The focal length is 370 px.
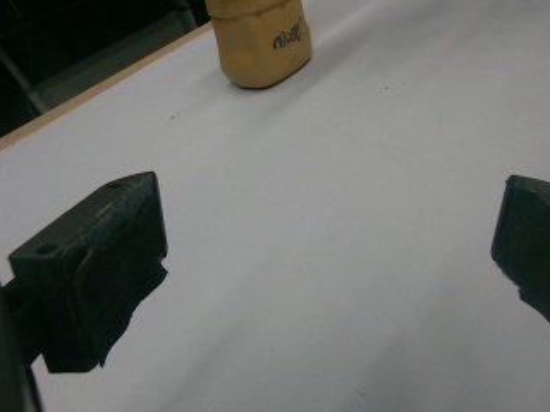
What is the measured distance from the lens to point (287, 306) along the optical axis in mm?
162

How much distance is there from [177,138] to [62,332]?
9.64 inches

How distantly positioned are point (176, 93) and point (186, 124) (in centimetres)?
7.1

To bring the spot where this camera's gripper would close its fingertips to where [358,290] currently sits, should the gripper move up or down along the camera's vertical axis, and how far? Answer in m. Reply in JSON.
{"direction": "down", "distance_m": 0.035}

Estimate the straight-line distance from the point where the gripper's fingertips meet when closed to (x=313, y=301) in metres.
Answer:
0.064

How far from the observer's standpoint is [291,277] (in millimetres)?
173

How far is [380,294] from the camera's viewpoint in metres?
0.153

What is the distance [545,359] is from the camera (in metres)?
0.118

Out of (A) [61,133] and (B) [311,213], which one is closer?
(B) [311,213]

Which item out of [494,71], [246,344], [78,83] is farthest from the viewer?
[78,83]

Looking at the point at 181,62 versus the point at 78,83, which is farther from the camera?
the point at 78,83

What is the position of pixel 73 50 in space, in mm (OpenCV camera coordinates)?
(-803, -622, 1546)

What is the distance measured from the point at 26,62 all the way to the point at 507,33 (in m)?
1.646

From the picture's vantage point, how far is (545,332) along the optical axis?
0.124m

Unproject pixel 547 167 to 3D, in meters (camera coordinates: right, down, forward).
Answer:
(0.137, -0.019, 0.176)

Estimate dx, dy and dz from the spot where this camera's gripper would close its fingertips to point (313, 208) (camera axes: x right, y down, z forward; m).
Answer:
(0.003, -0.001, 0.091)

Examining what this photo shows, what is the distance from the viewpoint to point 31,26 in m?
1.435

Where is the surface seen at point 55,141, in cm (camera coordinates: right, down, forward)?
(-20.1, -5.9, 35.8)

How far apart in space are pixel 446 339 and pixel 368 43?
0.283 metres

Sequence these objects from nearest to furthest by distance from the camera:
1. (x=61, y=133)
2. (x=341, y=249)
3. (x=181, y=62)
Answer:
1. (x=341, y=249)
2. (x=61, y=133)
3. (x=181, y=62)

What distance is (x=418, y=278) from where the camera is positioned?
0.154m

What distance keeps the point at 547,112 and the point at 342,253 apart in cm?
15.2

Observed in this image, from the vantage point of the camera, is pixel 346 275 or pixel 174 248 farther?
pixel 174 248

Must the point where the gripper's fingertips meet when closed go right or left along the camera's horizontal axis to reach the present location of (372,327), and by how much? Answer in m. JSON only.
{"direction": "right", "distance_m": 0.020}

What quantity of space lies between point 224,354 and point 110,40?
1.795 metres

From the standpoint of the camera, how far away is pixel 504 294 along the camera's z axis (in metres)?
0.138

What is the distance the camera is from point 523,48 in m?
0.261
